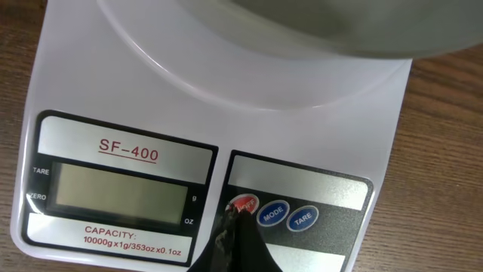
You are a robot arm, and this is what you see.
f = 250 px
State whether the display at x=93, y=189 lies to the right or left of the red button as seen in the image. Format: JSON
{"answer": "left"}
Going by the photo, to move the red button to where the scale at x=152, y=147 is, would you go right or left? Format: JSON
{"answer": "left"}
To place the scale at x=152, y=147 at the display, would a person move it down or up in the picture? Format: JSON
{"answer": "down"}
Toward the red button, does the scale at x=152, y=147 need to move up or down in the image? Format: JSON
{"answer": "down"}
